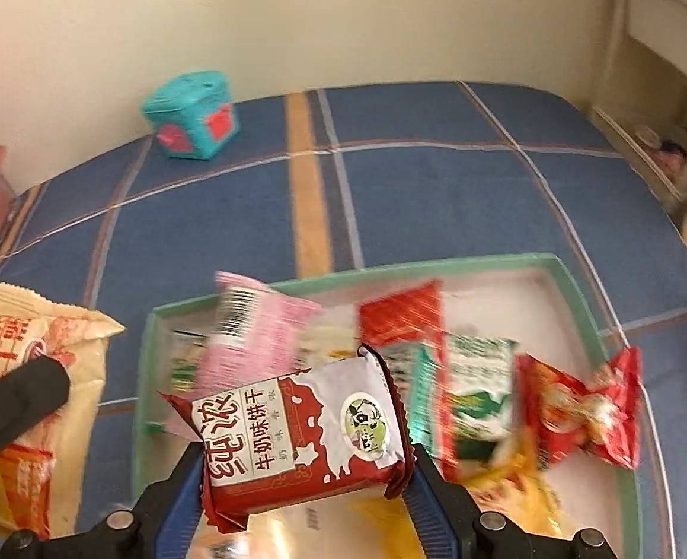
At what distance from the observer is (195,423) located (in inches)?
3.90

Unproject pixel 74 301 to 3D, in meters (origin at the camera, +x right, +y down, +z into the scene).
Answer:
(-0.248, 0.009, 0.272)

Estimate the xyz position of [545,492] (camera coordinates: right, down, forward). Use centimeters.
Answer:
(10.0, 9.3, 13.2)

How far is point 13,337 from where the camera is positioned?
3.25 inches

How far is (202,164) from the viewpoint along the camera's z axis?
36.6 centimetres

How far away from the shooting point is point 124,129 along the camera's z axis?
42.4 cm

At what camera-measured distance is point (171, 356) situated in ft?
0.721

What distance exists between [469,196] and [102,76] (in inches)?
18.43

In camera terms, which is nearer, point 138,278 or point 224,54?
point 138,278

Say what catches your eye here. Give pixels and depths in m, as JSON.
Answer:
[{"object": "biscuit pack", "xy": [299, 447], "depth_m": 0.095}, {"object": "tray", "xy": [542, 314], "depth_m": 0.235}]

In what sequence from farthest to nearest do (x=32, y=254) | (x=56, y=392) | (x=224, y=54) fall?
(x=224, y=54)
(x=32, y=254)
(x=56, y=392)

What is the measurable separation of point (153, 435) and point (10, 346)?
12.9 cm

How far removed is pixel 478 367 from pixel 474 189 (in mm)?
185

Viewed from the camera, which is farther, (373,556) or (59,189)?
(59,189)

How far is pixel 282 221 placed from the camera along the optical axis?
0.299m

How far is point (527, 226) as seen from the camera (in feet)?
0.937

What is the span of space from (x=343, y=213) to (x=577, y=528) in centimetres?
28.8

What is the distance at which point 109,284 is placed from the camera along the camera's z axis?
278 mm
